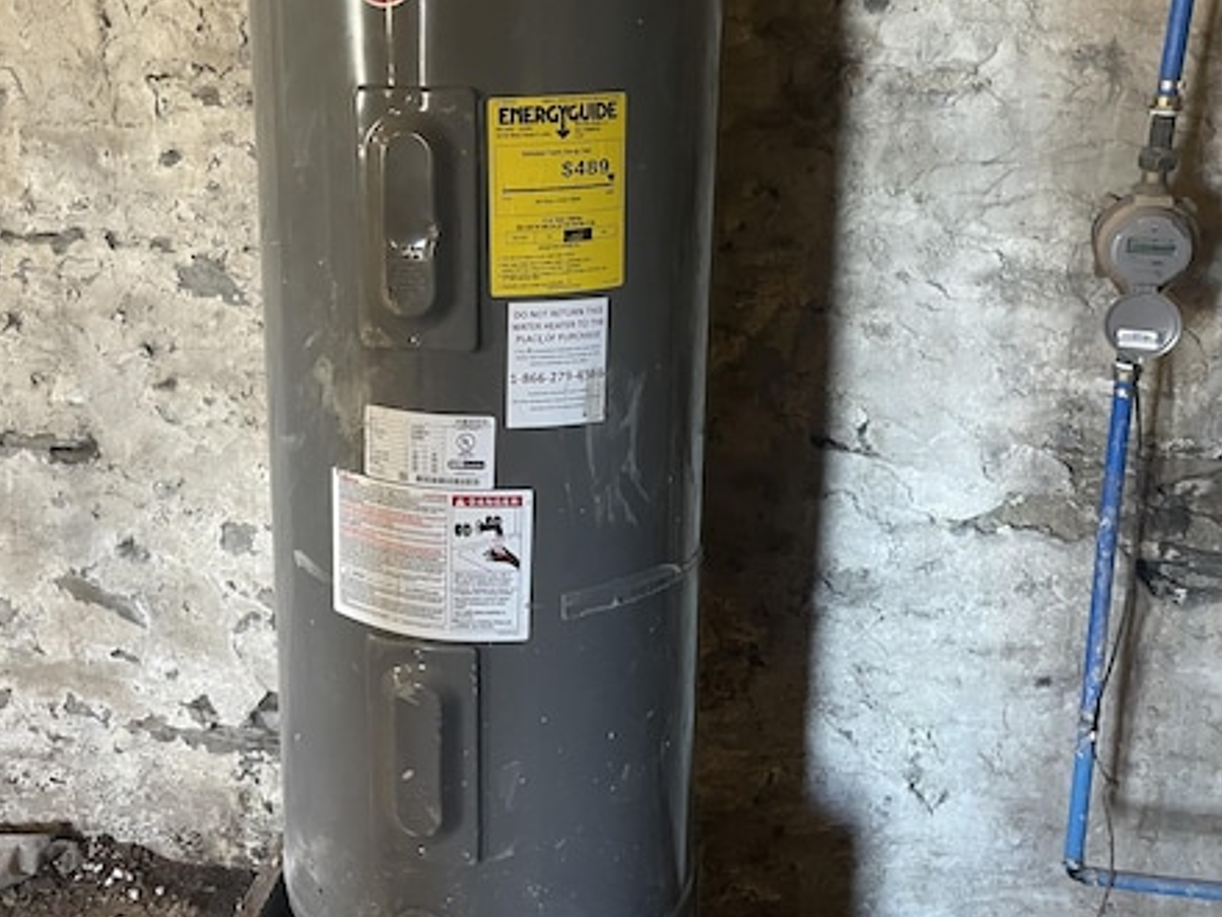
Of the yellow energyguide label at (556, 193) and the blue plastic pipe at (1098, 612), the more distant from the viewpoint is the blue plastic pipe.
The z-distance from the camera to pixel (304, 565) is 2.0 metres.
The round water meter has a depth from the camera of 2.0 metres.
Along the camera's viewing axis, the white warning label at (431, 559) is 1.9 metres out.
Relative to the camera, pixel (476, 498) sits at a depth of 1.8 metres.
The distance of the round water meter at (1145, 243) from the yellow energyguide label at (556, 193) is about 0.7 metres.
